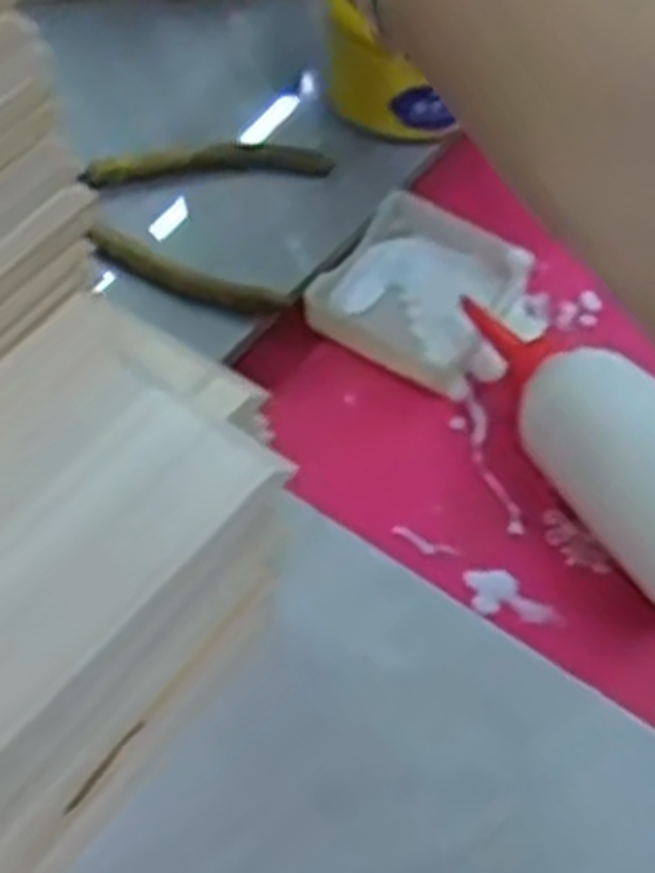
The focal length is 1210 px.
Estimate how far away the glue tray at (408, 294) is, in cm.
51.2
